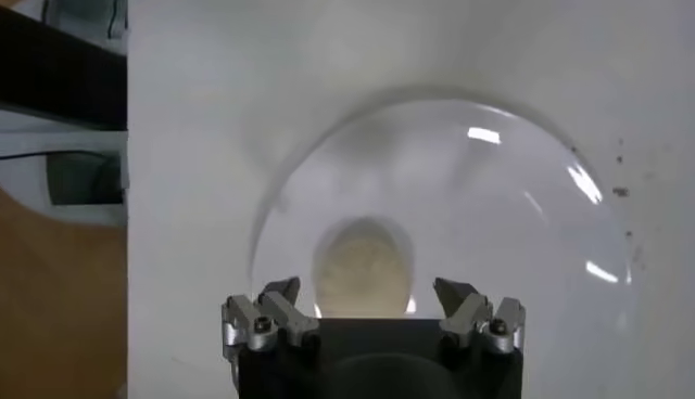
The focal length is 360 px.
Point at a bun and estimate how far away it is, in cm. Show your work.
Location: (363, 269)
Endpoints: (316, 276), (408, 276)
Size in pixels = 408 - 316 = 92 px
Physical size: about 7.9 cm
Distance from the camera = focal length * physical size / size in pixels = 360 * 7.9 / 92 = 30.9 cm
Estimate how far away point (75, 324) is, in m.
1.024
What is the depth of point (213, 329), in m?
0.306
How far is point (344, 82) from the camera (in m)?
0.317
